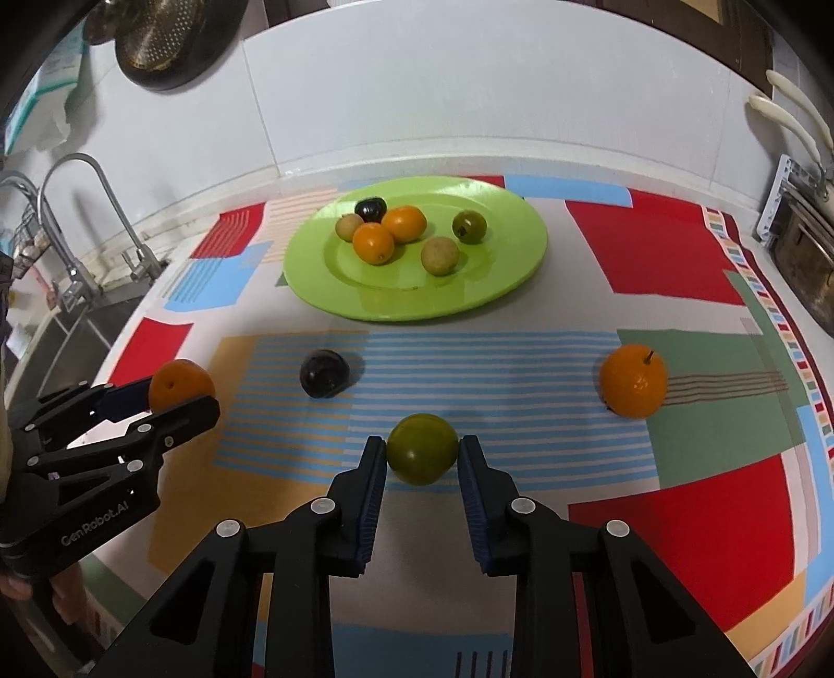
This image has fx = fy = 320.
Input: Jaw opening for the dark fruit at (326, 373), in mm?
Output: Around 28 millimeters
Input: camera to the dark fruit at (326, 373) distance pls
Use mm.
Output: Around 167 millimeters
